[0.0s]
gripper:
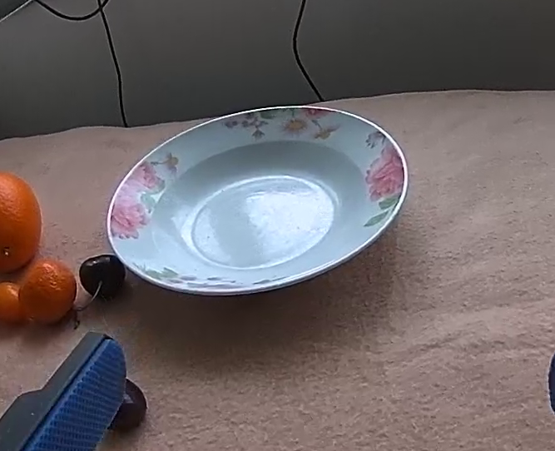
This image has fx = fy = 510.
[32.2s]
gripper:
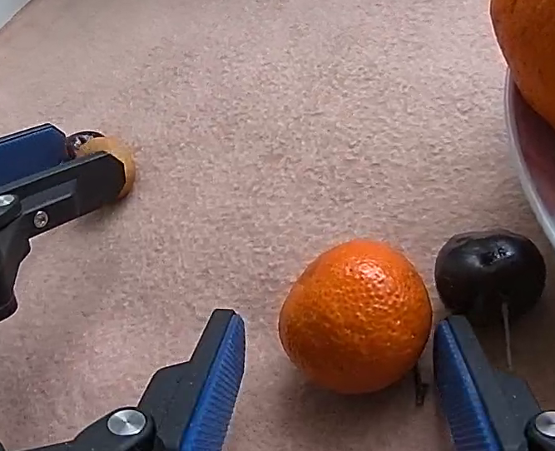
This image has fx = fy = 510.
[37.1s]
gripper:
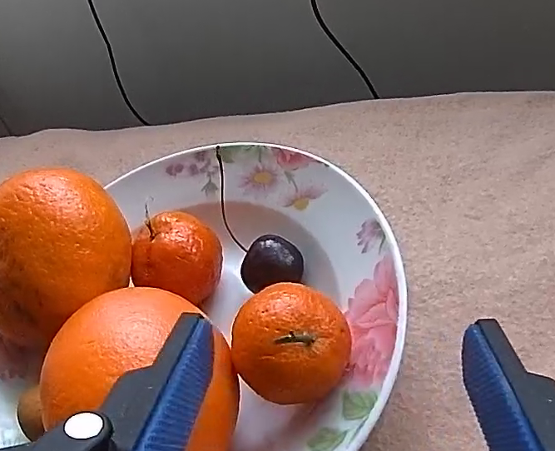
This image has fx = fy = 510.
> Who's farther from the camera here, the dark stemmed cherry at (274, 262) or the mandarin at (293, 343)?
The dark stemmed cherry
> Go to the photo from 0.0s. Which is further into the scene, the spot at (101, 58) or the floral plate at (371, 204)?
The spot at (101, 58)
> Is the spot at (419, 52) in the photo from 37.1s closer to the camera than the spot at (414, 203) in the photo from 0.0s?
No
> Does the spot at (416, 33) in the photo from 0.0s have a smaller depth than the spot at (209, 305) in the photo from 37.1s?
No
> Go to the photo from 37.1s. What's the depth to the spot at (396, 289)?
16.0 centimeters
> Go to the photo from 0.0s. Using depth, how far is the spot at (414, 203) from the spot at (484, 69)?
30.7 centimeters
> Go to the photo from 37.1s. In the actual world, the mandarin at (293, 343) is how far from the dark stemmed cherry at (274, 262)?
5.6 centimeters
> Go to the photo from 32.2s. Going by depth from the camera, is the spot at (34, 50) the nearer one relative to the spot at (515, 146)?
No
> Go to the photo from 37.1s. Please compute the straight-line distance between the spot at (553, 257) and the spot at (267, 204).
12.2 centimeters
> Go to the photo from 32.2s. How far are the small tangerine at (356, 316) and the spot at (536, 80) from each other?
6.8 centimeters
